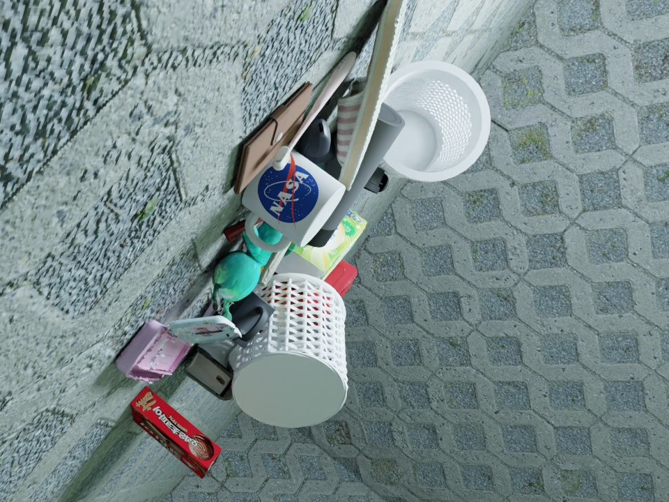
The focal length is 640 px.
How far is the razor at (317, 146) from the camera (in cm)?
79.1
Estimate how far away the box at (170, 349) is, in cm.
84.6
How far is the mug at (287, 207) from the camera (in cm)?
77.8
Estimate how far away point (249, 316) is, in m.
0.947
